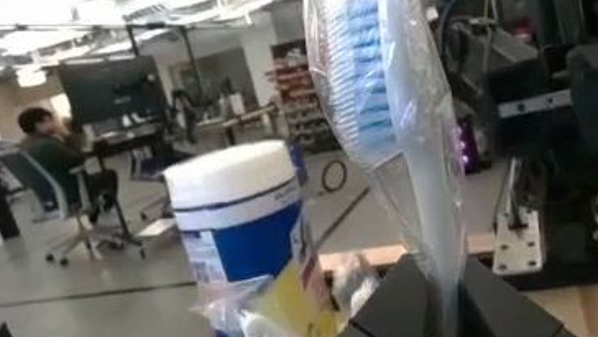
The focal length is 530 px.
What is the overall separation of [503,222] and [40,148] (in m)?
4.12

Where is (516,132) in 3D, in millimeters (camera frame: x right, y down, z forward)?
(148, -25, 345)

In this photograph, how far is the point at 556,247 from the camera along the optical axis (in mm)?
501

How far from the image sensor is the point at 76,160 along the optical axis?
4196 millimetres

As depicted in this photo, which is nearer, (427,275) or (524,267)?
(427,275)

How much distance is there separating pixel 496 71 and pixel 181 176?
10.28 inches

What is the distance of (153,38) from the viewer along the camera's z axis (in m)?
5.46

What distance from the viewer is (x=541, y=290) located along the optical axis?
1.647ft

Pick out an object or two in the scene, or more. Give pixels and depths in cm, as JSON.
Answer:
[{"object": "wrapped blue toothbrush", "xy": [373, 51], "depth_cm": 8.8}]

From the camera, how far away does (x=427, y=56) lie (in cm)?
8.8

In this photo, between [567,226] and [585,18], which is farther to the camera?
[567,226]

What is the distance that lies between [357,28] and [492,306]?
5.0 centimetres

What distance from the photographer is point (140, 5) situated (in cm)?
552.0

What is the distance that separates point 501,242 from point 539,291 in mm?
96

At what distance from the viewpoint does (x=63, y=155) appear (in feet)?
13.76

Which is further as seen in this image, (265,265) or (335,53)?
(265,265)

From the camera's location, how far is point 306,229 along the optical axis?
474 mm

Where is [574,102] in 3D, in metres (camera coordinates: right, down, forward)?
(0.174, -0.042, 0.314)
